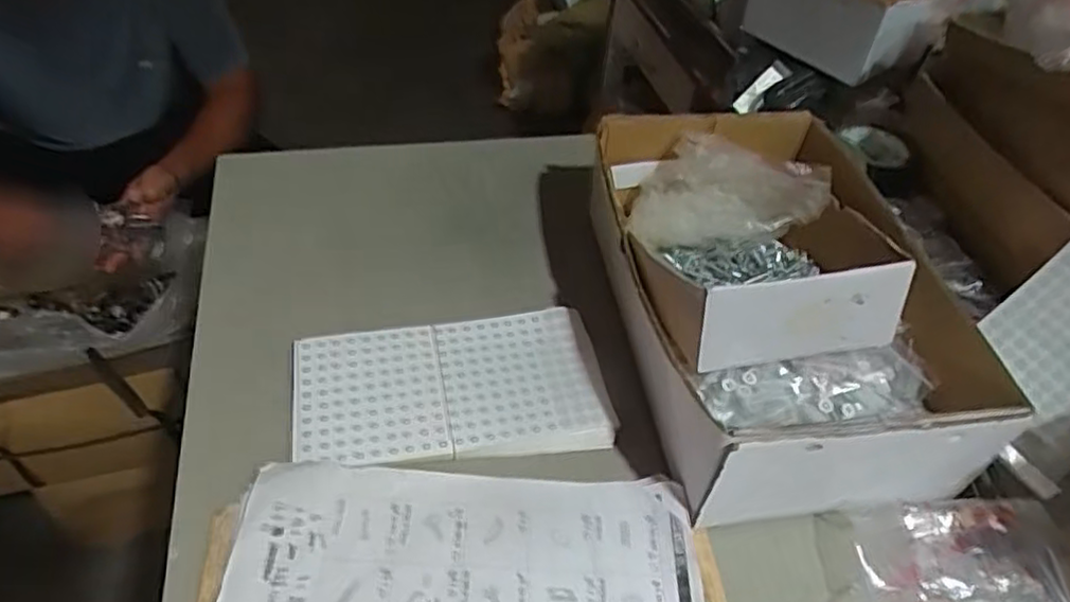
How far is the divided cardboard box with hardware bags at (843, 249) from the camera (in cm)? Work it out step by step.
Opposite edges: (647, 402), (1029, 402)
Real size ≈ 29.0 cm
Apparent size = 1029 − 647 = 382 px
Focal length ≈ 710 px
Distance from the camera = focal length × real size / apparent size = 710 × 29.0 / 382 = 53.9 cm
